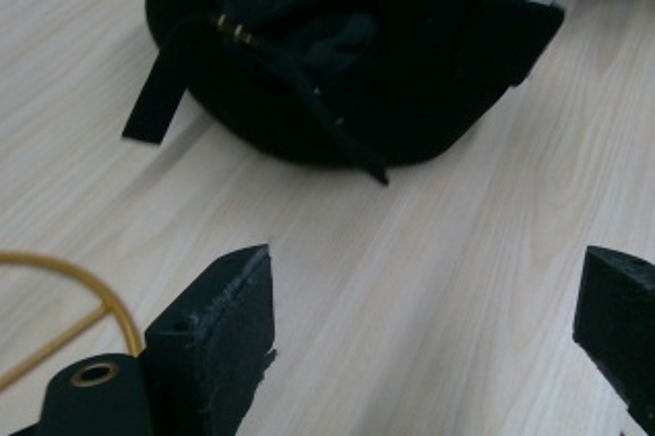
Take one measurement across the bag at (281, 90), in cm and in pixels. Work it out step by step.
True span ~ 16.9 cm
Endpoints: (143, 90), (505, 90)
Span in the image = 505 - 143 = 362 px
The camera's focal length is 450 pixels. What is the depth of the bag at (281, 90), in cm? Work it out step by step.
Distance from the camera = focal length * true span / span in the image = 450 * 16.9 / 362 = 21.0 cm
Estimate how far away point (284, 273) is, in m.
0.21
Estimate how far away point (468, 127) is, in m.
0.24
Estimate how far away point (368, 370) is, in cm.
18.5
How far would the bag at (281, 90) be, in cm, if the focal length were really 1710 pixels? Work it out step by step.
Distance from the camera = focal length * true span / span in the image = 1710 * 16.9 / 362 = 79.8 cm
